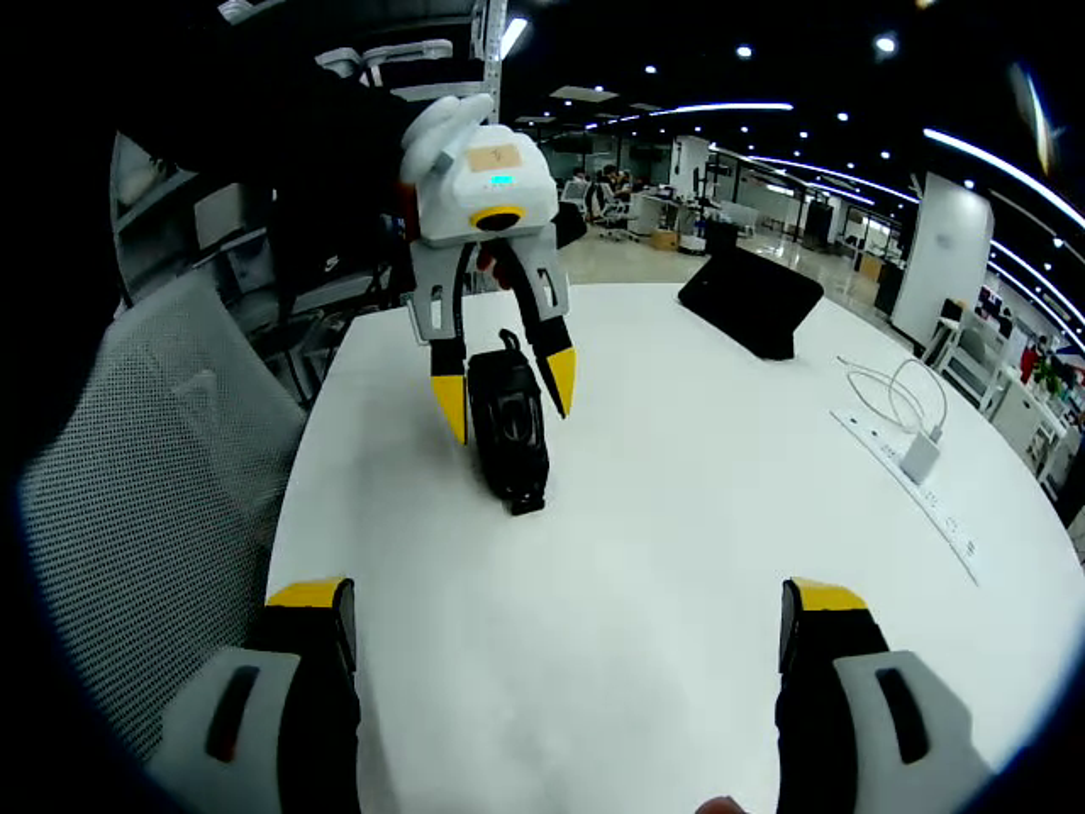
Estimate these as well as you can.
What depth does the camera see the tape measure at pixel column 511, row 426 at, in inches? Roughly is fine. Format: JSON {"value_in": 9}
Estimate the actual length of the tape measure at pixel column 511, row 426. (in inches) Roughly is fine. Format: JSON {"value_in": 4}
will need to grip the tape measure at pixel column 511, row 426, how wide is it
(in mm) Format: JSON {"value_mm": 46}
